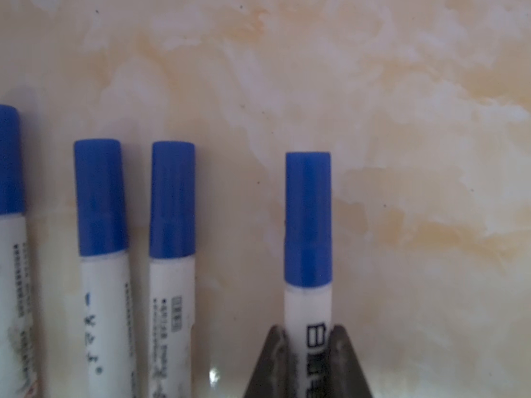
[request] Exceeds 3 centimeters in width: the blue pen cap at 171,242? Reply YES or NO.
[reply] NO
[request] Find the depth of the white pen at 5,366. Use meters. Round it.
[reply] 0.10 meters
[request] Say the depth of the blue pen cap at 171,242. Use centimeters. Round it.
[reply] 10 centimeters
